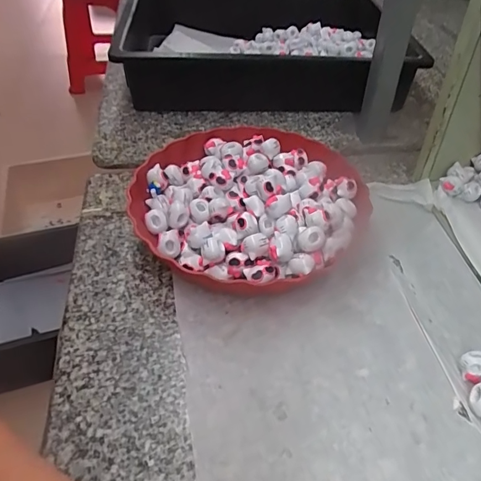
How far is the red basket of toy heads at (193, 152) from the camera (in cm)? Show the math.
Edge pixels: (126, 209), (372, 209)
Actual size ≈ 26.5 cm
Size in the image = 372 − 126 = 246 px
Focal length ≈ 440 px
Depth = focal length × actual size ÷ size in the image = 440 × 26.5 ÷ 246 = 47.4 cm
